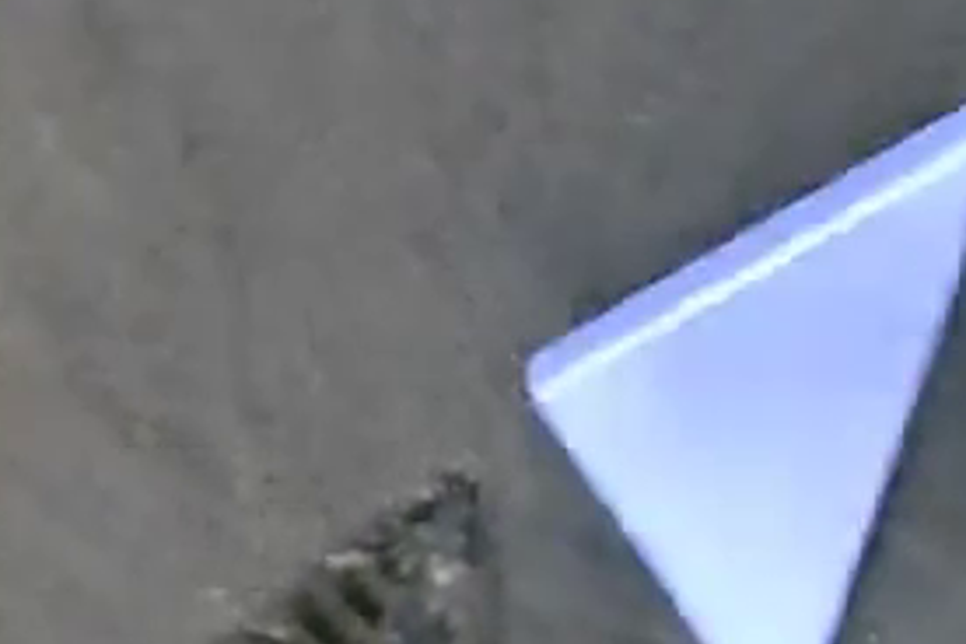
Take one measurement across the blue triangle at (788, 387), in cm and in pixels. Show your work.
Real size ≈ 3.1 cm
Endpoints: (595, 318), (905, 429)
Apparent size = √((905 - 595)² + (429 - 318)²) = 329 px
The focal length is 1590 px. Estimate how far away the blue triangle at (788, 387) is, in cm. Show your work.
Depth = focal length × real size / apparent size = 1590 × 3.1 / 329 = 15.0 cm
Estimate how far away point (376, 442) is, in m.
0.152
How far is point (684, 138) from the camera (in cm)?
14.1
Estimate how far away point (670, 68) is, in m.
0.139
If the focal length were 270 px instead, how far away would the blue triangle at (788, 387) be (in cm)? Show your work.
Depth = focal length × real size / apparent size = 270 × 3.1 / 329 = 2.5 cm
